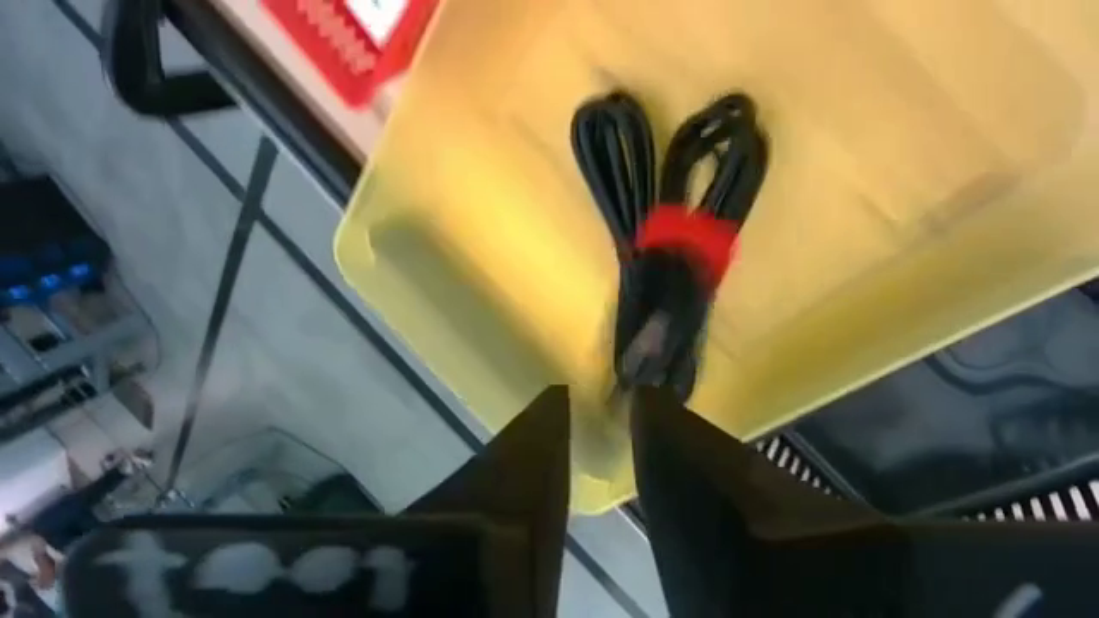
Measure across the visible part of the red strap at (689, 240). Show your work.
Actual size ≈ 3.8 cm
Edge pixels: (645, 218), (730, 260)
Apparent size = √((730 − 645)² + (260 − 218)²) = 95 px
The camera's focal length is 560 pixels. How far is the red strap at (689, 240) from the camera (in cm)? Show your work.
Depth = focal length × actual size ÷ apparent size = 560 × 3.8 ÷ 95 = 22.4 cm
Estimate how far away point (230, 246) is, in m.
2.16
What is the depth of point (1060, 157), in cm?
17.2
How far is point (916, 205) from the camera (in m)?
0.20
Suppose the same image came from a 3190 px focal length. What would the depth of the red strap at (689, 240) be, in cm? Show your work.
Depth = focal length × actual size ÷ apparent size = 3190 × 3.8 ÷ 95 = 127.6 cm
